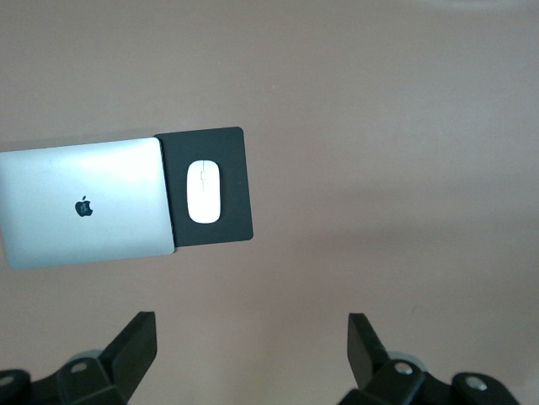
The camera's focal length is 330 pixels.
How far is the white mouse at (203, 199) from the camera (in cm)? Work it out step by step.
Physical size ≈ 11.1 cm
Edges: (203, 160), (203, 223)
Size in pixels = 223 - 160 = 63 px
Depth = focal length * physical size / size in pixels = 330 * 11.1 / 63 = 58.1 cm
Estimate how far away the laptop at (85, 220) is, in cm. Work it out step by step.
Physical size ≈ 20.9 cm
Edges: (78, 145), (89, 262)
Size in pixels = sqrt((89 - 78)^2 + (262 - 145)^2) = 118 px
Depth = focal length * physical size / size in pixels = 330 * 20.9 / 118 = 58.4 cm
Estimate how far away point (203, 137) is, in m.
0.583
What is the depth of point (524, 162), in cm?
61.8
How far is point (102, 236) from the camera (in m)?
0.586
